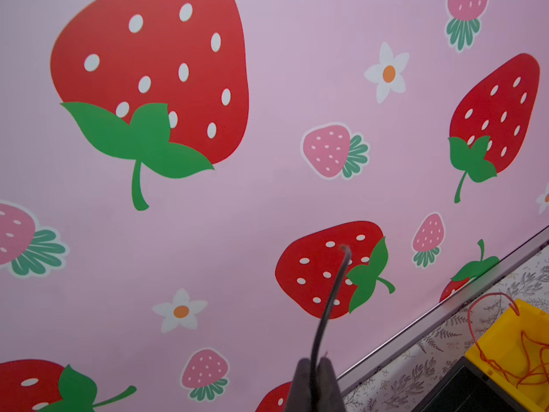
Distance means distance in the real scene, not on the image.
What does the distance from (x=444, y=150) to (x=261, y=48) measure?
0.300 metres

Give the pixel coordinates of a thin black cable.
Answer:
[334,290]

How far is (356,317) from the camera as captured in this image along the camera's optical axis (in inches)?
19.32

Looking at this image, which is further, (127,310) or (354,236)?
(354,236)

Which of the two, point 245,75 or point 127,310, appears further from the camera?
point 127,310

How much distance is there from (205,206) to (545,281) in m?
0.574

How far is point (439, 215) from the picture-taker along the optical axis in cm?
45.4

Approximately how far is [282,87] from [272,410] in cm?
49.7

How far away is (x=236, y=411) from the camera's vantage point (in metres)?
0.496

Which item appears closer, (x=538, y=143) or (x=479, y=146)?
(x=479, y=146)

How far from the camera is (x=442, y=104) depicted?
0.380 metres

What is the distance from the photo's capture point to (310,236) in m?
0.410

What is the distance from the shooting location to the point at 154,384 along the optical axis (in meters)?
0.433

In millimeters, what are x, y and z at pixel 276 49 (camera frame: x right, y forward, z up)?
(4, 311, 155)

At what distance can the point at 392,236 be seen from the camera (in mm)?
446

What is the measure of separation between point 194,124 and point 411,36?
0.275 m

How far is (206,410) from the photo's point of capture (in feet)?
1.566

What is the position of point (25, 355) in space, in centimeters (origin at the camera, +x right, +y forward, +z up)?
(-27.6, 37.1, -15.7)
